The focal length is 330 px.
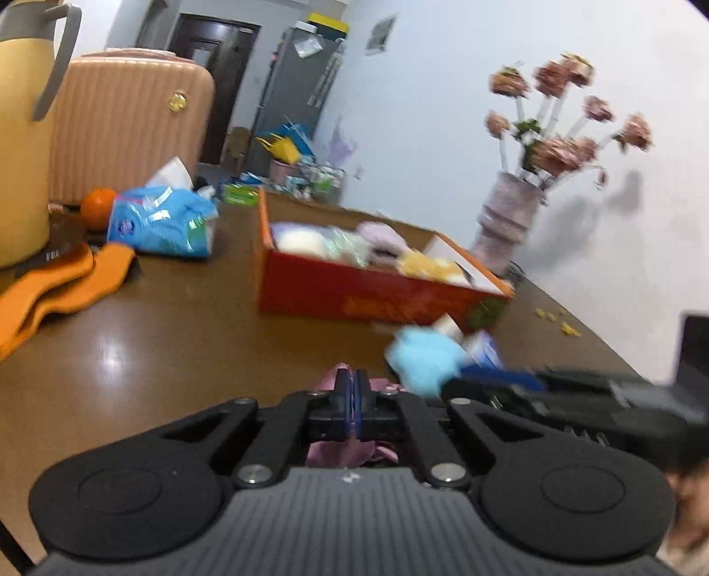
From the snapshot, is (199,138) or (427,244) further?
(427,244)

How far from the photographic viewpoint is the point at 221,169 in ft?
12.752

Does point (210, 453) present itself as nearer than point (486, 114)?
Yes

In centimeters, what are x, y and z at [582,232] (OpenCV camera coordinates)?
(60.9, -16.9, 71.6)

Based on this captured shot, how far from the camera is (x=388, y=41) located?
1.700m

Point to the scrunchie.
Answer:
(330, 452)

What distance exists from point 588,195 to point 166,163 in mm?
946

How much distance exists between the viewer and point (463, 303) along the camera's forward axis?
38.5 cm

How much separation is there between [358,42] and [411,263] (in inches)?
103.92

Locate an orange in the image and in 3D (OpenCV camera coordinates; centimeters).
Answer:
[98, 201], at (-32.2, -12.0, 31.3)

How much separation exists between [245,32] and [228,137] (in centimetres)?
155.8

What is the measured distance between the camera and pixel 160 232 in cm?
32.3

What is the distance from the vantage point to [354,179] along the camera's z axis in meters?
1.980

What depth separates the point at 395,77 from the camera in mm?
1629

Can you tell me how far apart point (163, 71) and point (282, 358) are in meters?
0.405

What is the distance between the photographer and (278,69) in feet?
7.701

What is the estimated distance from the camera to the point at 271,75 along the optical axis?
2370 mm

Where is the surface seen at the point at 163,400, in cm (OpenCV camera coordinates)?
(-12.9, 7.1, 19.1)

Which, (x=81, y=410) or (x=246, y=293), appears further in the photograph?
(x=246, y=293)
